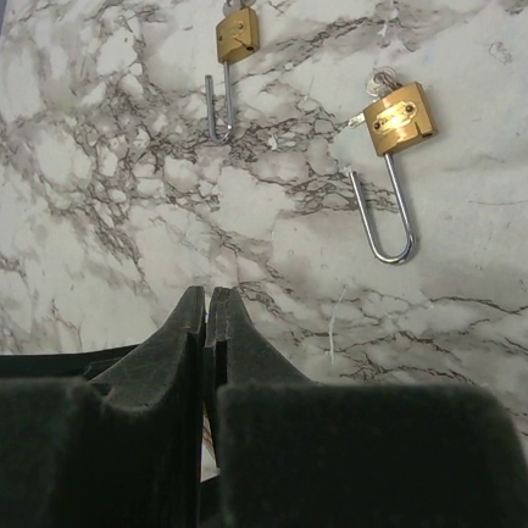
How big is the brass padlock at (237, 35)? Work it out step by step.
Real size ≈ 3.0 cm
Edge pixels: (236, 12), (239, 60)
Apparent size = √((239 − 236)² + (60 − 12)²) = 48 px
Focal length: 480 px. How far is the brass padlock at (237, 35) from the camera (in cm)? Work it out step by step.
Depth = focal length × real size ÷ apparent size = 480 × 3.0 ÷ 48 = 30.0 cm
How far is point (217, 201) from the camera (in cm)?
32.1
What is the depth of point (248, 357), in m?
0.090
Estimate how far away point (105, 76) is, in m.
0.422
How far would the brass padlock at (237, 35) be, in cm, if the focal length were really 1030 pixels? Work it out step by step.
Depth = focal length × real size ÷ apparent size = 1030 × 3.0 ÷ 48 = 64.4 cm
